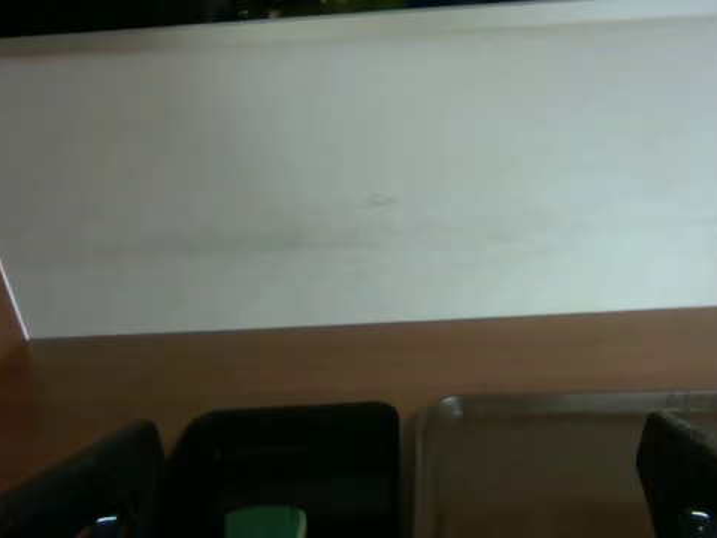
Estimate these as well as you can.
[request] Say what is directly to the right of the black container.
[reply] A clear, see-through tray is next to the black container.
[request] Does the camera see pixel <111, 23> from a shorter distance than pixel <631, 496>?
[reply] no
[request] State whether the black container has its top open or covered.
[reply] Open at the top
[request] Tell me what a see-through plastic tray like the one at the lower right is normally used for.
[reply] Holding or storing items
[request] Now determine: the pale wall at <404, 166> or pixel <508, 462>, which is farther from the camera?
[reply] the pale wall at <404, 166>
